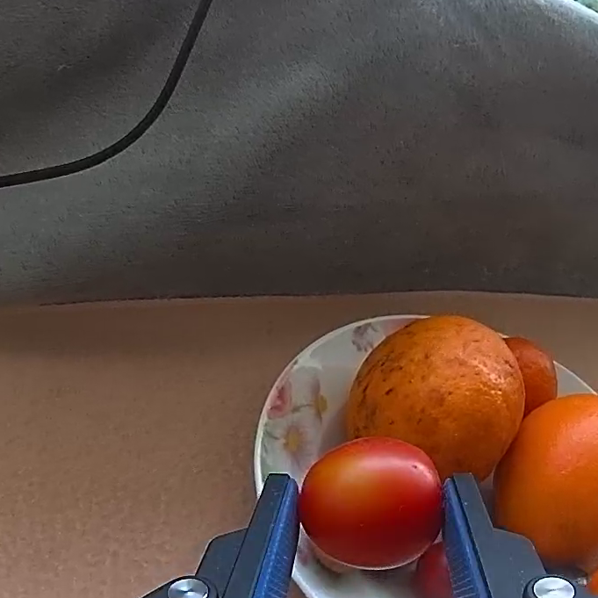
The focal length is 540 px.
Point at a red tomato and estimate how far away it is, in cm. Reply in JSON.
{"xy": [369, 501], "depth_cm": 11.1}
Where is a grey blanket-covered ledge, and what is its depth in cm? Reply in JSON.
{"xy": [388, 112], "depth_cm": 20.1}
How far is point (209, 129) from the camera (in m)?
0.18
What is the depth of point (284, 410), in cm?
19.8
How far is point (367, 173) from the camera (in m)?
0.22
